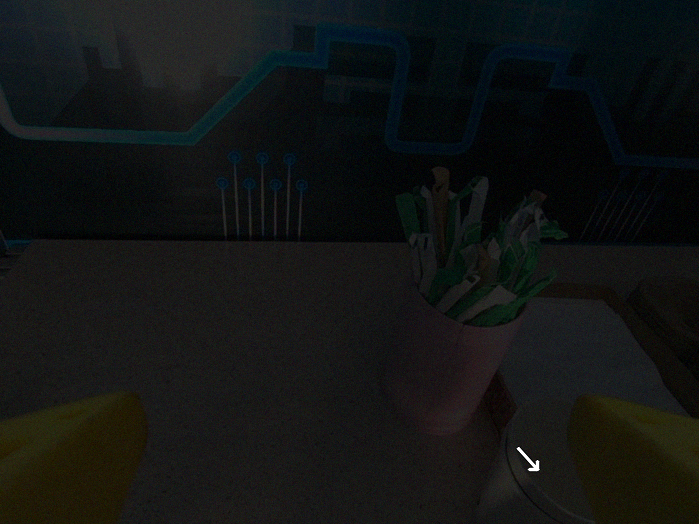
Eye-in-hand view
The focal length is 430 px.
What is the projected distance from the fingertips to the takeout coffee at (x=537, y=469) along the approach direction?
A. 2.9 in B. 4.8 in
B

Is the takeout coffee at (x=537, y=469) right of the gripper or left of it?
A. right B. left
A

